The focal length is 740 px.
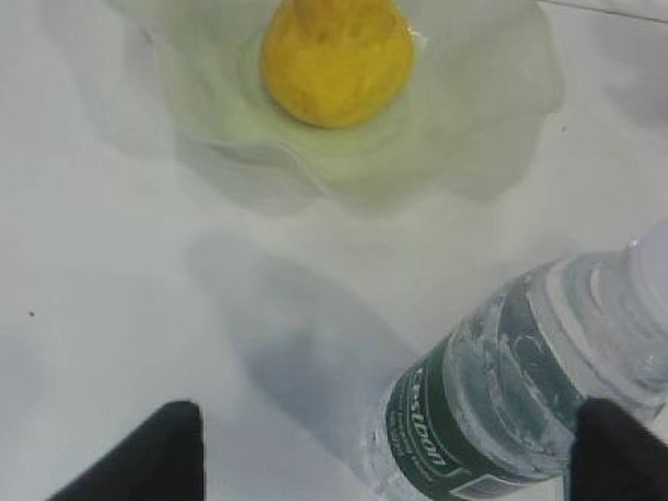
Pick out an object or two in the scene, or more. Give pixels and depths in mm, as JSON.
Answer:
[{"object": "bottle", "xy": [542, 388], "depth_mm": 202}]

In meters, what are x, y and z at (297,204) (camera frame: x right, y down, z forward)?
(-0.017, -0.022, 0.354)

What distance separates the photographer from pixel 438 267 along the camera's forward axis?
359 millimetres

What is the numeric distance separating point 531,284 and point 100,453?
169 mm

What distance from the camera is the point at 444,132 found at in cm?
39.7

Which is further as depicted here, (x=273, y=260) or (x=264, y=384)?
(x=273, y=260)

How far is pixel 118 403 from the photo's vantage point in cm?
28.7

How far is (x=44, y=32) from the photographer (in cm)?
35.8

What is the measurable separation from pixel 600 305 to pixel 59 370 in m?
0.201

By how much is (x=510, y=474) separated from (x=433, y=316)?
12.2cm

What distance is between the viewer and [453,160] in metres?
0.384

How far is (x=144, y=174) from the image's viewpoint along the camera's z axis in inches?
13.28

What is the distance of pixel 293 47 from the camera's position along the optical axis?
33.5 centimetres

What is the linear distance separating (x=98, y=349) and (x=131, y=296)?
0.084ft

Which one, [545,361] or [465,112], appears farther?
[465,112]

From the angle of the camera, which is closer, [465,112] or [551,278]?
[551,278]

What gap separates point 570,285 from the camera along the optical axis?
0.651 feet

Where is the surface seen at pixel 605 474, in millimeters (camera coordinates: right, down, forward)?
(38, 31, 101)
